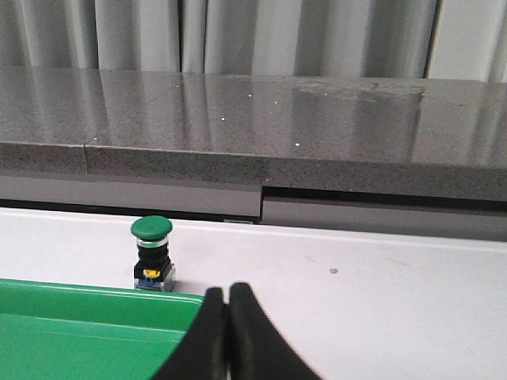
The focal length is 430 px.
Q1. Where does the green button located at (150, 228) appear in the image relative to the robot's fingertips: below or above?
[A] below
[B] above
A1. [B] above

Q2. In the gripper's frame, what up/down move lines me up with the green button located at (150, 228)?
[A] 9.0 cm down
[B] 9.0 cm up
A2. [A] 9.0 cm down

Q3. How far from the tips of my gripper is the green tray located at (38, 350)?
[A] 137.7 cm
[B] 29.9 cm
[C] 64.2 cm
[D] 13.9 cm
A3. [B] 29.9 cm

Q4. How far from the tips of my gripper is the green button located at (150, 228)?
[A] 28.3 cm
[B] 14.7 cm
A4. [A] 28.3 cm

